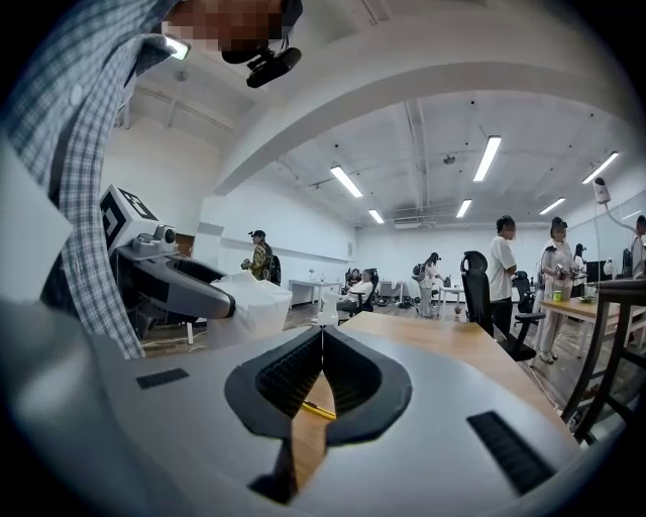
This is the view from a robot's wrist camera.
Of pixel (324, 211) and pixel (360, 298), nearest the camera position is pixel (360, 298).
Between pixel (452, 247) and pixel (242, 250), the one that lies farther from the camera is pixel (452, 247).
Pixel (272, 169) sits 10.2 feet from the camera.
Looking through the camera, pixel (370, 286) is about 8.3 feet away.
